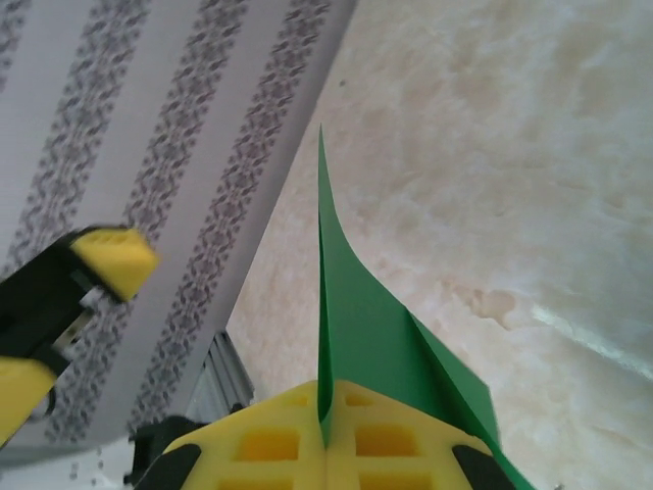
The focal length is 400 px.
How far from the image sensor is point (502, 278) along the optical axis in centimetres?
31.3

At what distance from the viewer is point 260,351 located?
2.008ft

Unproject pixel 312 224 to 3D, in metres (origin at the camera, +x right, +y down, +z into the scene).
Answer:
(-0.021, -0.038, 0.599)

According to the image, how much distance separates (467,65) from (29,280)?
438mm

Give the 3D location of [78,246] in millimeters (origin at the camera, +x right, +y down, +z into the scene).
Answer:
(-175, -2, 279)

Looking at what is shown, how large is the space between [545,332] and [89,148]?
67.6cm

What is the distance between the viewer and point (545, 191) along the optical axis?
12.03 inches

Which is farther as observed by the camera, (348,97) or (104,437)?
(104,437)

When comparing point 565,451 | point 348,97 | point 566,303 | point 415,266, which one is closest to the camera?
point 565,451

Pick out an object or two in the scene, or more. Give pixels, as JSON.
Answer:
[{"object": "doubled sheet", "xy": [357, 327]}]

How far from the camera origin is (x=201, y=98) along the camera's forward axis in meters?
0.681

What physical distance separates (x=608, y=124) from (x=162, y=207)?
2.114ft

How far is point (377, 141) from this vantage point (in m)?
0.523

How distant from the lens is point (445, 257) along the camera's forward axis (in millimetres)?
367

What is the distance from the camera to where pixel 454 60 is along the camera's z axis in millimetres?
442

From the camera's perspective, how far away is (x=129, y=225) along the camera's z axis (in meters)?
0.688

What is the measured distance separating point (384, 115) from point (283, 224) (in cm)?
25.7

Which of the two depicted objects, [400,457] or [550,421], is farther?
[550,421]
